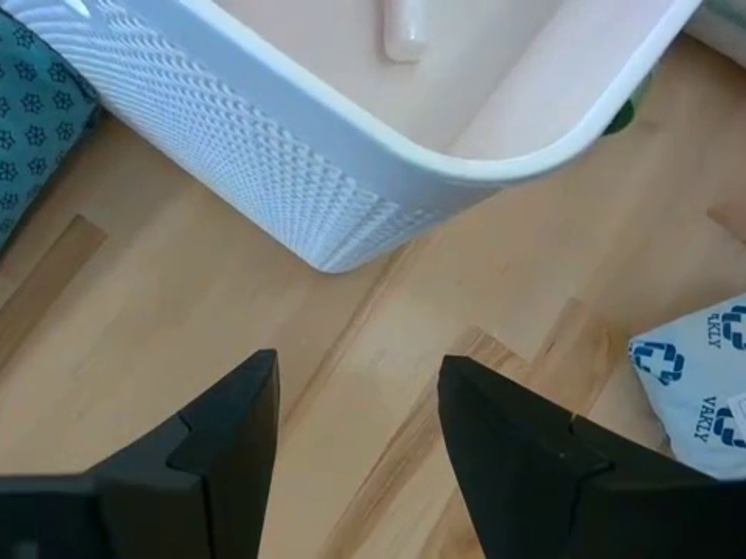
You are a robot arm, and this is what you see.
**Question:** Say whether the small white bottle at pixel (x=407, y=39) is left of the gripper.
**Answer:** no

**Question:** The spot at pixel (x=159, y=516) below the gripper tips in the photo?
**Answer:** yes

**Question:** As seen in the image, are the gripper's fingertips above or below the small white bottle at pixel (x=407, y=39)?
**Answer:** below

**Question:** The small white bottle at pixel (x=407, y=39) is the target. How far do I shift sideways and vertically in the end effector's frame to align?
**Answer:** 4.7 cm to the right / 9.2 cm up

